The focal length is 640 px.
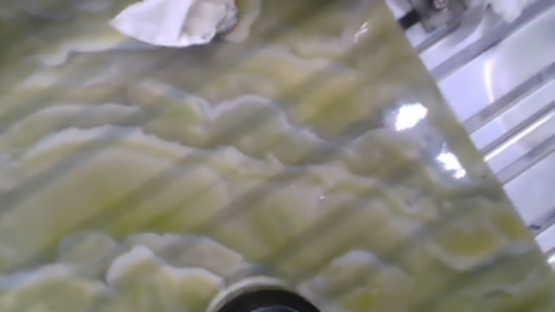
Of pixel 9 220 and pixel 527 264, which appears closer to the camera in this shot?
pixel 9 220

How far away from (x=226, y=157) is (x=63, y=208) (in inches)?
4.08

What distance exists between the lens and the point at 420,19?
16.55 inches

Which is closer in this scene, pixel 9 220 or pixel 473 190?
pixel 9 220

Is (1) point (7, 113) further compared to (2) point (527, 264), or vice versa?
(2) point (527, 264)

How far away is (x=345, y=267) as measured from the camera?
0.41m

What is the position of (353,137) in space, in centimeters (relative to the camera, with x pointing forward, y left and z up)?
(41.1, -4.9, 1.2)

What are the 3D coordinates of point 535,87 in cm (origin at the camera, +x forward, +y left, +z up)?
(42.5, -17.0, 4.5)

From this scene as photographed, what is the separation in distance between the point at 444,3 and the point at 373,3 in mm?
44

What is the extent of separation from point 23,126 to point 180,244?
4.63 inches

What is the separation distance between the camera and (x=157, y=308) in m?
0.39

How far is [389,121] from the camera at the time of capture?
413mm

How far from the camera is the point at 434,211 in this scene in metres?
0.41

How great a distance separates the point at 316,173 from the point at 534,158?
0.14m

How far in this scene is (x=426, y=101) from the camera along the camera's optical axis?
16.41 inches

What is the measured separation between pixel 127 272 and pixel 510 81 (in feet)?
0.90

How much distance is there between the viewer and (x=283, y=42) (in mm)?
410

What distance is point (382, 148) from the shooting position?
412 mm

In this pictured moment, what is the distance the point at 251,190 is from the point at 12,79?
0.519 feet

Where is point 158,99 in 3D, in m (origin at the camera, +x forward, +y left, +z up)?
(0.400, 0.073, 0.035)

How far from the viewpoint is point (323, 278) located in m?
0.40
